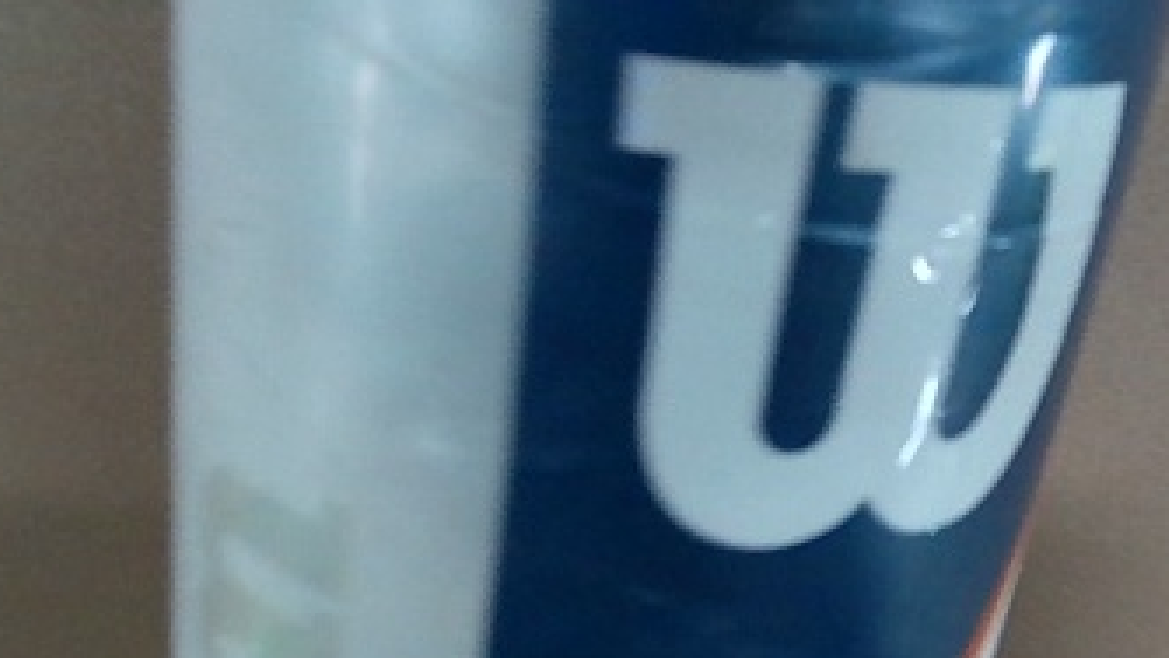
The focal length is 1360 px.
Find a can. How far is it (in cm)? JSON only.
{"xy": [670, 15], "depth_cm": 9.3}
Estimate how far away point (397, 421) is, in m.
0.10
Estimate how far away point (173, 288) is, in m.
0.15
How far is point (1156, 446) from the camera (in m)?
0.15
